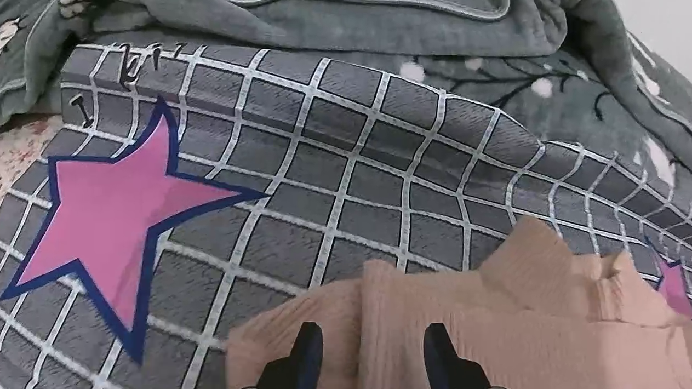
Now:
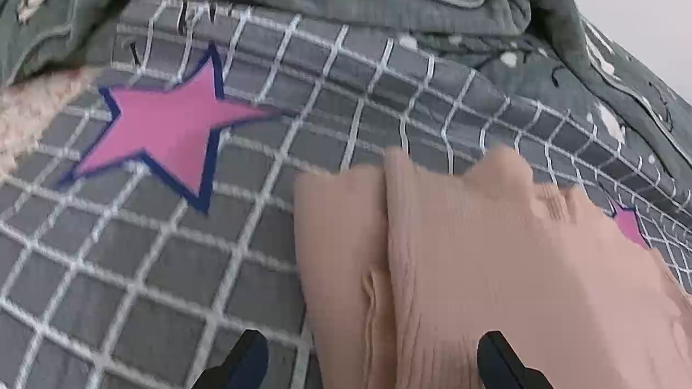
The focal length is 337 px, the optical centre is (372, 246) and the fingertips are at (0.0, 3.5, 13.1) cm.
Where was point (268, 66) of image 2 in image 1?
[230, 120]
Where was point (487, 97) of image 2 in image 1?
[516, 144]
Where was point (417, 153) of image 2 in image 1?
[421, 232]
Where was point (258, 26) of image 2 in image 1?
[211, 69]
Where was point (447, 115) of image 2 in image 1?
[465, 170]
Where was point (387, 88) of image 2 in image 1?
[384, 140]
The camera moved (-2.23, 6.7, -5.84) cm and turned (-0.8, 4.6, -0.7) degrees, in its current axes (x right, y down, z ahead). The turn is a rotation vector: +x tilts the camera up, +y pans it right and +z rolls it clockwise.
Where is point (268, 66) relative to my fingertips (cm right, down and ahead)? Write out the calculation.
In image 1: (230, 120)
Lens distortion: large, but it has little effect on this depth
Corrected for the turn = (230, 120) rotated by (0.8, -4.6, 0.7) degrees = (198, 108)
Shift in x = 198 - 268 = -70 px
Pixels from centre = 198 - 372 = -174 px
Depth = (focal length · move right - pixels from centre · move ahead) / shift = (337 · (-2.23) - (-174) · (-5.84)) / (-70) = (-751.51 - 1016.16) / (-70) = -1767.67 / (-70) = 25.3 cm
Right of the camera ≈ -9.1 cm
Down from the camera ≈ -15.8 cm
From the fingertips = (right, down, depth) - fingertips = (-9.1, -15.8, 25.3) - (0.0, 3.5, 13.1) = (-9.1, -19.3, 12.2) cm
Between the fingers? no
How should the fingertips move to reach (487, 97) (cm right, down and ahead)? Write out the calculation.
In image 1: (516, 144)
Lens distortion: too large to triangulate
Depth ≈ 29.1 cm
Right of the camera ≈ 11.2 cm
Down from the camera ≈ -14.6 cm
From the fingertips = (right, down, depth) - fingertips = (11.2, -14.6, 29.1) - (0.0, 3.5, 13.1) = (11.2, -18.1, 16.0) cm
Between the fingers? no
